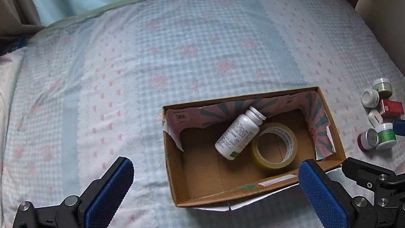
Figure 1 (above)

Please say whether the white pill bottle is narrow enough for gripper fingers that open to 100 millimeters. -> Yep
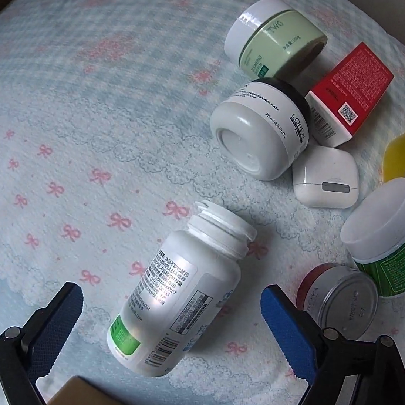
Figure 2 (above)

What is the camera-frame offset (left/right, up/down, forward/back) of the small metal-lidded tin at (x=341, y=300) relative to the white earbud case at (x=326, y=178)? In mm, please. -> 1 to the right, 77 down and 19 back
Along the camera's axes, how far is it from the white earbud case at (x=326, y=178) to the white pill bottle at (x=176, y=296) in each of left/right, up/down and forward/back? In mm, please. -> 100 to the left, 65 down and 18 back
